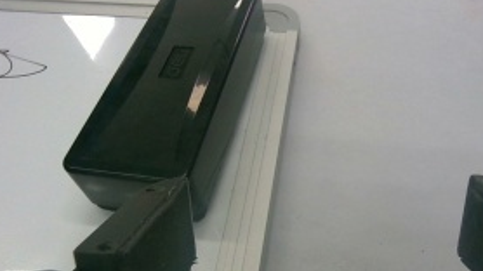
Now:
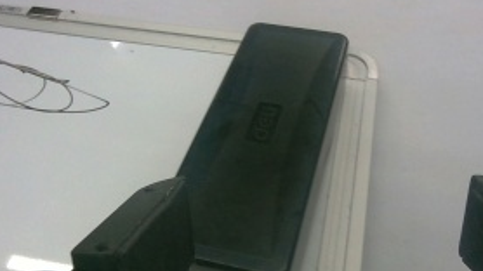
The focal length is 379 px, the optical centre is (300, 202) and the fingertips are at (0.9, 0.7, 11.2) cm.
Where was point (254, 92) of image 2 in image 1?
[169, 38]
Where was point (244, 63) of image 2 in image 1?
[161, 14]
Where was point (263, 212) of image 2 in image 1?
[169, 132]
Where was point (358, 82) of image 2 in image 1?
[278, 34]
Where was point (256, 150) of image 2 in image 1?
[167, 84]
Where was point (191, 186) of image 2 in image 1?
[106, 118]
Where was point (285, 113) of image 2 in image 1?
[197, 53]
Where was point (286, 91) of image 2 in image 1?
[198, 34]
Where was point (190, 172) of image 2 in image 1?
[105, 107]
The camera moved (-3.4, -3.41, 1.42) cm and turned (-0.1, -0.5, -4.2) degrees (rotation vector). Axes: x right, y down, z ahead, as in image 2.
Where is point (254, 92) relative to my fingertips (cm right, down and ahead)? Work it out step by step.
Same point in image 1: (169, 38)
Lens distortion: small
Without the rotation = (169, 38) rotated by (0.1, 0.5, 4.2) degrees = (185, 29)
Shift in x = 185 - 254 = -69 px
Pixels from centre = 185 - 300 = -115 px
Depth = (focal length * move right - pixels from centre * move ahead) / shift = (379 * (-3.4) - (-115) * 1.42) / (-69) = (-1288.6 - (-163.3)) / (-69) = -1125.3 / (-69) = 16.3 cm
Right of the camera = (x - centre x) * depth / focal length = (254 - 300) * 16.3 / 379 = -2.0 cm
Down from the camera = (y - centre y) * depth / focal length = (92 - 202) * 16.3 / 379 = -4.7 cm
Offset = (right, down, depth) - fingertips = (-2.0, -4.7, 16.3) - (0.9, 0.7, 11.2) = (-2.9, -5.4, 5.1) cm
Between the fingers? no
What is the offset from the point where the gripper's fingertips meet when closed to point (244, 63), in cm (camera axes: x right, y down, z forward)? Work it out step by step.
Same point in image 1: (161, 14)
Lens distortion: small
Without the rotation = (161, 14) rotated by (0.1, 0.5, 4.2) degrees = (179, 4)
Shift in x = 179 - 244 = -65 px
Pixels from centre = 179 - 300 = -121 px
Depth = (focal length * move right - pixels from centre * move ahead) / shift = (379 * (-3.4) - (-121) * 1.42) / (-65) = (-1288.6 - (-171.82)) / (-65) = -1116.78 / (-65) = 17.2 cm
Right of the camera = (x - centre x) * depth / focal length = (244 - 300) * 17.2 / 379 = -2.5 cm
Down from the camera = (y - centre y) * depth / focal length = (63 - 202) * 17.2 / 379 = -6.3 cm
Offset = (right, down, depth) - fingertips = (-2.5, -6.3, 17.2) - (0.9, 0.7, 11.2) = (-3.4, -7.0, 6.0) cm
Between the fingers? no
